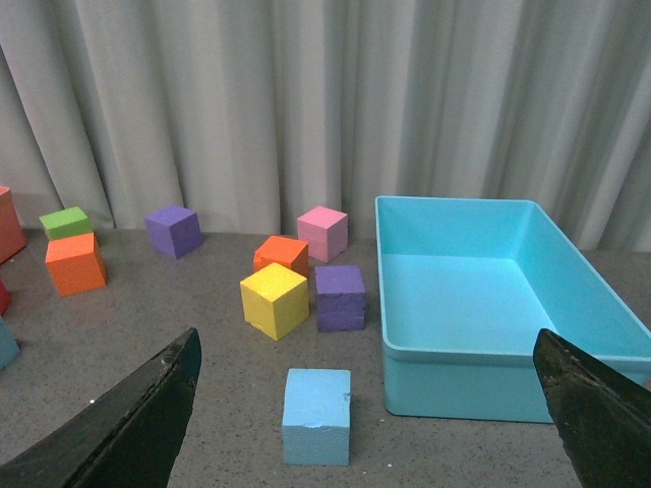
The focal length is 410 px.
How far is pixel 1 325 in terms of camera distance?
455 millimetres

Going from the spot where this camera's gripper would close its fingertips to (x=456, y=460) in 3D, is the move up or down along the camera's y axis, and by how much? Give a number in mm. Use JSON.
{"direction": "down", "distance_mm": 166}

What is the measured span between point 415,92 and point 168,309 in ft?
1.57

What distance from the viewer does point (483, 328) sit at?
1.654 feet

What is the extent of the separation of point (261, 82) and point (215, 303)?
1.103 feet

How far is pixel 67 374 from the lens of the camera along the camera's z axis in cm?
44.8

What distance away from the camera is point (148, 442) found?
7.6 centimetres

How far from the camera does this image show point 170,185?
70.1 centimetres

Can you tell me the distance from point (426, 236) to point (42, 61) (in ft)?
2.08

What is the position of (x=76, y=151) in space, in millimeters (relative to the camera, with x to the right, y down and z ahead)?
(-414, -161, 667)

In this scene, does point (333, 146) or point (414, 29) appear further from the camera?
point (333, 146)

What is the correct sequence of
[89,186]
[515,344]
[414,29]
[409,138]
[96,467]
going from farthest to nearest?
[89,186]
[409,138]
[414,29]
[515,344]
[96,467]

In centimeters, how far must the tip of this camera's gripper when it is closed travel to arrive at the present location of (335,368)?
37.0

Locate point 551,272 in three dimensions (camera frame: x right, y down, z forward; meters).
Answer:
(0.296, 0.031, 0.527)

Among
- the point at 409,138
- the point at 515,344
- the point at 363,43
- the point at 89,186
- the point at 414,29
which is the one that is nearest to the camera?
the point at 515,344

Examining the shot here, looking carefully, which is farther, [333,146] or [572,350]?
[333,146]

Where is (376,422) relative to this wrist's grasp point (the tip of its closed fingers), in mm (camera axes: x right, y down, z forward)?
(42, 146, 292)

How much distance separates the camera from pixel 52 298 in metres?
0.57

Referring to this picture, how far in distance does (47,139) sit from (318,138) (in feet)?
1.43

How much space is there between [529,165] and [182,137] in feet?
1.93

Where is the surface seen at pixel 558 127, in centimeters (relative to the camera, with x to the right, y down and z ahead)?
(36.0, -18.8, 62.1)

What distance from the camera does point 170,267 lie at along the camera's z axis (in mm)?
633

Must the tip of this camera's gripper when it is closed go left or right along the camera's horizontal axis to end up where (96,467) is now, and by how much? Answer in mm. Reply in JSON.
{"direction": "left", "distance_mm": 43}

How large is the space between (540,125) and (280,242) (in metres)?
0.46

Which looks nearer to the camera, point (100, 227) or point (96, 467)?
point (96, 467)

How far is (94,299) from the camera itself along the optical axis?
0.57m

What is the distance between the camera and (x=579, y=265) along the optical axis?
1.528 ft
